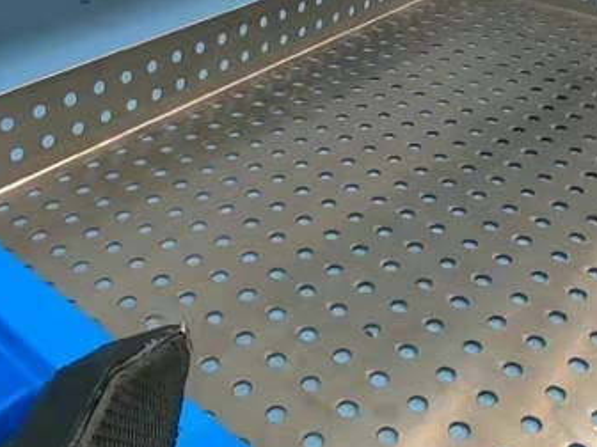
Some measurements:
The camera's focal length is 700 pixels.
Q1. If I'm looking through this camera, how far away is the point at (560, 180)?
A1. 0.298 metres.

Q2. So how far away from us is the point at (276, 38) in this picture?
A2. 0.398 metres.

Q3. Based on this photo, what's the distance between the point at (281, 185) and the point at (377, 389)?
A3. 0.118 metres.

